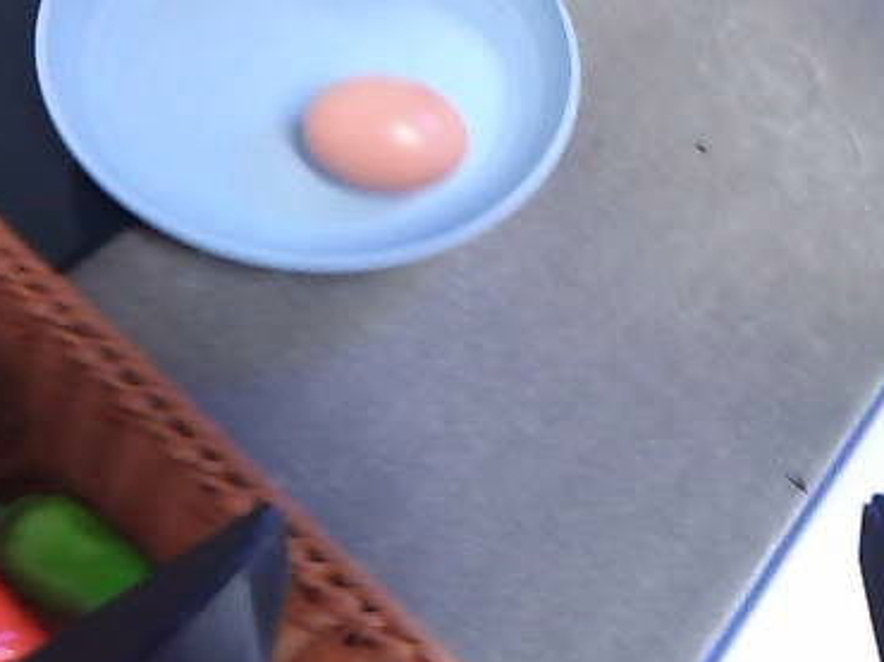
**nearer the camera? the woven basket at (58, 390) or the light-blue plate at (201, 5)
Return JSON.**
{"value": "woven basket"}

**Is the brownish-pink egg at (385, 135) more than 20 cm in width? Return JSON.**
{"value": false}

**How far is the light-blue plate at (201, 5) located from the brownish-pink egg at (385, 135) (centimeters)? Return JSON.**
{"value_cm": 11.3}

